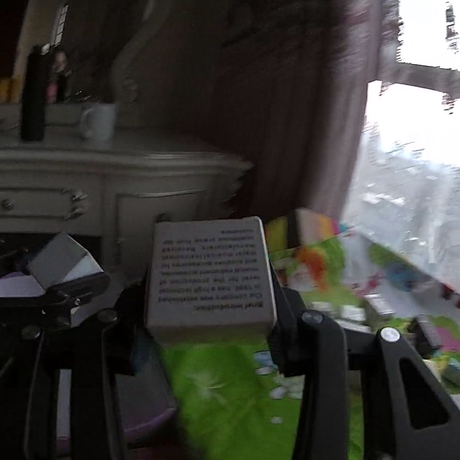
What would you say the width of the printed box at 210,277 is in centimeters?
4.1 cm
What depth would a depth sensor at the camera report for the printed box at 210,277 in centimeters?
8.5 cm
